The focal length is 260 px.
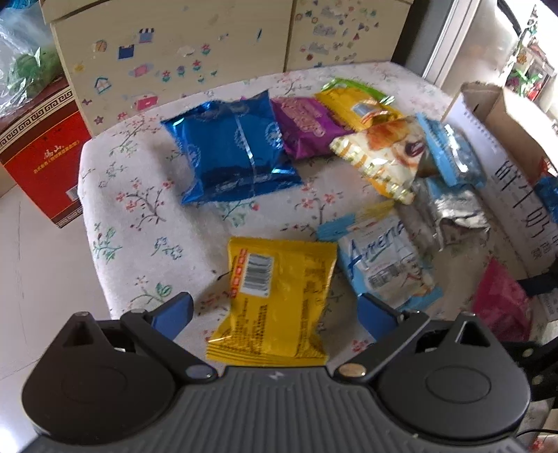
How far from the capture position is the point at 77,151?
0.37 m

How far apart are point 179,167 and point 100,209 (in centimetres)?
7.8

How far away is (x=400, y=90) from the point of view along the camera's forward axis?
1.099ft

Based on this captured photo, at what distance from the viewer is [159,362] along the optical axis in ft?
0.21

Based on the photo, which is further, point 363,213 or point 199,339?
point 363,213

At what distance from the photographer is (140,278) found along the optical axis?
0.518 ft

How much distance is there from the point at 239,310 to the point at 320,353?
0.05 m

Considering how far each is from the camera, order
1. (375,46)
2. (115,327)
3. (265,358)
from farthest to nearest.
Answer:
(375,46)
(265,358)
(115,327)

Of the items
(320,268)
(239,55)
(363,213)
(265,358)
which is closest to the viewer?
(265,358)

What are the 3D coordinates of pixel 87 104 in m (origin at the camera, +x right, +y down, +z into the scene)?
(-0.202, -0.139, 0.196)

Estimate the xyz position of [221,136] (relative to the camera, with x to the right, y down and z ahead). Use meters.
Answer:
(-0.037, -0.065, 0.162)

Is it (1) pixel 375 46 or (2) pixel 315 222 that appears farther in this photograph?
(1) pixel 375 46

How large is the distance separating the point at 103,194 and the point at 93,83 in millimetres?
126

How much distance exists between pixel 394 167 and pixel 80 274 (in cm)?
57.7

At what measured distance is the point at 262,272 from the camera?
14.9 cm

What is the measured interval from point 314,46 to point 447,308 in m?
0.37

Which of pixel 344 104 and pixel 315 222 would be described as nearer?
pixel 315 222

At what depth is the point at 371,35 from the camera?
326mm

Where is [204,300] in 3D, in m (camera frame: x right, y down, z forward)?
(-0.045, 0.041, 0.154)

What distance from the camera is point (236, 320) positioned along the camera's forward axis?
130mm

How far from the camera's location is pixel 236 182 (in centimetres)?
17.3

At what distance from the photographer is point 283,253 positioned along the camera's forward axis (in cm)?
15.9

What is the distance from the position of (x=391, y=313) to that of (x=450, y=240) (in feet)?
0.41
